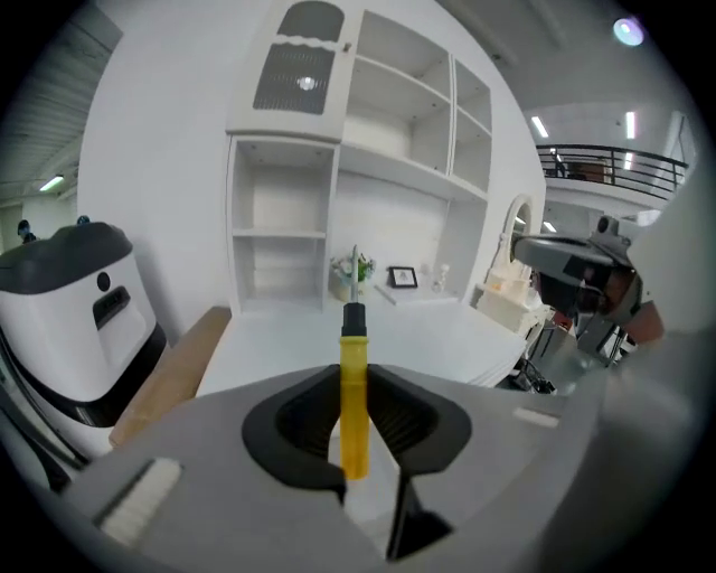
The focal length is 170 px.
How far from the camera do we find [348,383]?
0.104m

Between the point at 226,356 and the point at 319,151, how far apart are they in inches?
22.45

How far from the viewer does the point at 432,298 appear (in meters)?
0.744

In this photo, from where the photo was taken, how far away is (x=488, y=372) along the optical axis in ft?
1.141

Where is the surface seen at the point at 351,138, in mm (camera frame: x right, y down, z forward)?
(-8, -591, 559)

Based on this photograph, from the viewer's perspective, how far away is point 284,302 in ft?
1.857

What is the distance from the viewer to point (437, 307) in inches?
27.10

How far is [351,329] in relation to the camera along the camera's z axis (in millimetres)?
111

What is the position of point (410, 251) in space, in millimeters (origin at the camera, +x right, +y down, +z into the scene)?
(295, -171, 852)

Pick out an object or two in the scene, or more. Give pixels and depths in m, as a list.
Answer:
- screwdriver (354, 404): 0.102 m

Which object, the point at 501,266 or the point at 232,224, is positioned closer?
the point at 232,224

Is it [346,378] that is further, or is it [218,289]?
[218,289]

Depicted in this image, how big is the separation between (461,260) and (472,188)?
35.9cm

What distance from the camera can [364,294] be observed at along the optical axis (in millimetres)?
686

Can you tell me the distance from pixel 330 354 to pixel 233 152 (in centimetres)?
55.0

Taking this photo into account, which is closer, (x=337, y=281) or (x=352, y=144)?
(x=352, y=144)

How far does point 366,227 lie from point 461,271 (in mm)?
534

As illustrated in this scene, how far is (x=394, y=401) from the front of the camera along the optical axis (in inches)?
3.10
